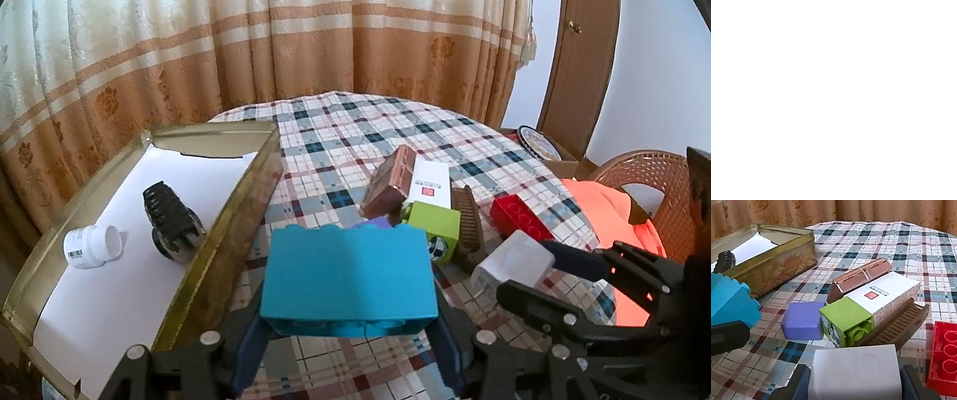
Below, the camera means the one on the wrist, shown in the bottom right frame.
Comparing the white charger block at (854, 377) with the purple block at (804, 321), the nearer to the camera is the white charger block.
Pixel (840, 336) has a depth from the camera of 17.3 centimetres.
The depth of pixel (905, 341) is 18.0 centimetres.
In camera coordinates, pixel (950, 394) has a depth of 12.6 centimetres.
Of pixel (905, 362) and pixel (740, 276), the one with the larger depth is pixel (740, 276).
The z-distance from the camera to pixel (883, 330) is 18.3 centimetres.
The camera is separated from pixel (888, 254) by 34.3 centimetres.
